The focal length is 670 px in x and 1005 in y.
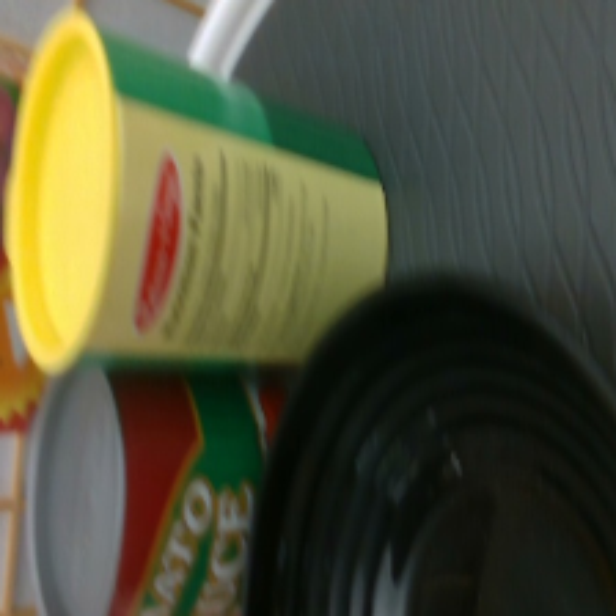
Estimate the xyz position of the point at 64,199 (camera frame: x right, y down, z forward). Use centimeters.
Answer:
(-7.2, -2.1, 19.3)

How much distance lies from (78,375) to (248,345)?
5.6cm

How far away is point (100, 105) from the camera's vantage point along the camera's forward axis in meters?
0.17

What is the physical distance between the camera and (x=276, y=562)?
21.3 centimetres

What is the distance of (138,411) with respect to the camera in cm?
20.4

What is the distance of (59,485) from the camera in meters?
0.23

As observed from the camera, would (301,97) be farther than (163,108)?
Yes

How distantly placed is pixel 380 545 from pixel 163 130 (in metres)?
0.10

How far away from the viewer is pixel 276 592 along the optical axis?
21.4 cm

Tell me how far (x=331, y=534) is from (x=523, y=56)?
112mm

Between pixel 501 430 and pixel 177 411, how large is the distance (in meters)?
0.10

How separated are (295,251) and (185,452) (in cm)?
5.4

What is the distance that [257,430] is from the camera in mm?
228

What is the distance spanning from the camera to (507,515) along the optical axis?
7.41 inches

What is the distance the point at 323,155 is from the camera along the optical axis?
21.6 centimetres

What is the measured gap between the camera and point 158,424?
0.21 m

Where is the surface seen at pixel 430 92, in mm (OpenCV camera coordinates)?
(37, -47, 221)

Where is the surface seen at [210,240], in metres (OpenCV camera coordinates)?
(-0.029, -0.012, 0.185)

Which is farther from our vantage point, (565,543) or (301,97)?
(301,97)

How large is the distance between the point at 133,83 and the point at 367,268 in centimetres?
8.6
